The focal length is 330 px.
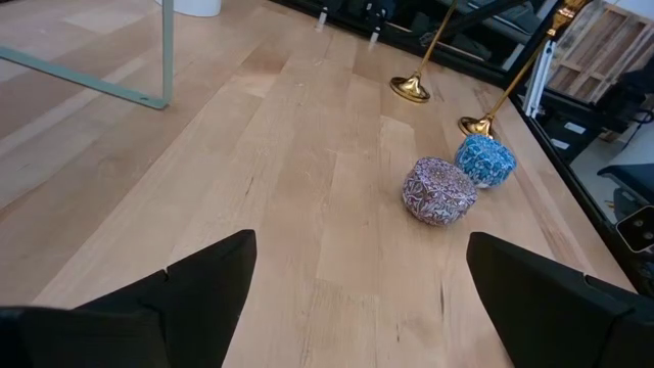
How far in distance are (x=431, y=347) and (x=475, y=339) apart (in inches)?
1.54

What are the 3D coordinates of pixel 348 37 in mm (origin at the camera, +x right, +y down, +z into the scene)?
(37, -290, 638)

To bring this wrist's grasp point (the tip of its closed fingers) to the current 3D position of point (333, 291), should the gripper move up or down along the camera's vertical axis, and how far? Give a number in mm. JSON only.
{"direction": "down", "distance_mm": 53}

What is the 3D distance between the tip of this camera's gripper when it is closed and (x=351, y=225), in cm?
16.9

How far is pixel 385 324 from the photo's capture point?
8.73 inches

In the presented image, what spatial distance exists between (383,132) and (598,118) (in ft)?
2.09

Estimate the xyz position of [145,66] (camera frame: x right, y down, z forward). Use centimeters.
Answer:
(-19.8, -12.9, 35.2)

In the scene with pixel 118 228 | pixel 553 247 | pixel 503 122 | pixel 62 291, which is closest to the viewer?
pixel 62 291

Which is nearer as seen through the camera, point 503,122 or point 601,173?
point 503,122

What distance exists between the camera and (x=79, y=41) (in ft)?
1.14

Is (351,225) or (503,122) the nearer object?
(351,225)

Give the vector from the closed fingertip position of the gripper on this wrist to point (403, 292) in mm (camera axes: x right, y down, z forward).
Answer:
(44, 59, 135)

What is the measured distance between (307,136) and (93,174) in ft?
0.63

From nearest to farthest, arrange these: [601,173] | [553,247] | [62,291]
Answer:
[62,291] < [553,247] < [601,173]

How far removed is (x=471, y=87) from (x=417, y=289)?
534 millimetres

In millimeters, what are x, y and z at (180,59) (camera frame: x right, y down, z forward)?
(-175, -149, 385)

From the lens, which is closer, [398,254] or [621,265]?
[398,254]

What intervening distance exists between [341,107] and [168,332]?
15.13 inches

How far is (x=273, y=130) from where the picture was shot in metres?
0.34

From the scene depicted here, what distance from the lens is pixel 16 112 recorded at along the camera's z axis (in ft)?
0.83

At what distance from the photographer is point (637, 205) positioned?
1.51m

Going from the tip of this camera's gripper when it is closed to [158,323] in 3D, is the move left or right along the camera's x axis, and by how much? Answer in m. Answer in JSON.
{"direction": "left", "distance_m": 0.041}

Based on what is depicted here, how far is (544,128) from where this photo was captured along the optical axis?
0.74 m

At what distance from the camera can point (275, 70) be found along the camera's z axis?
1.439ft

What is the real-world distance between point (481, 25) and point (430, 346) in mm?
990

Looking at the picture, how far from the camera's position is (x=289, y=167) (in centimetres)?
30.7

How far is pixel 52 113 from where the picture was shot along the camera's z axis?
263 millimetres
